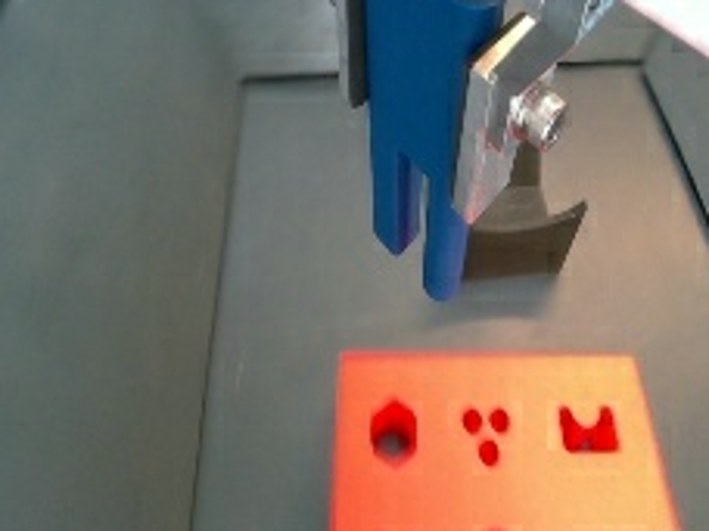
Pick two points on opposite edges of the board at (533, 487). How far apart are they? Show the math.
Actual size: about 23.2 cm
Edge pixels: (331, 487), (667, 487)
Size in the image = 667 - 331 = 336 px
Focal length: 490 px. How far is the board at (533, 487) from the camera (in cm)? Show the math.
Depth = focal length * actual size / size in the image = 490 * 23.2 / 336 = 33.8 cm
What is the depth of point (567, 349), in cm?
43.5
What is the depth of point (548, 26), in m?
0.104
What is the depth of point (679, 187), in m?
0.525
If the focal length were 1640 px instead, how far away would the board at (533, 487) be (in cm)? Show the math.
Depth = focal length * actual size / size in the image = 1640 * 23.2 / 336 = 113.2 cm
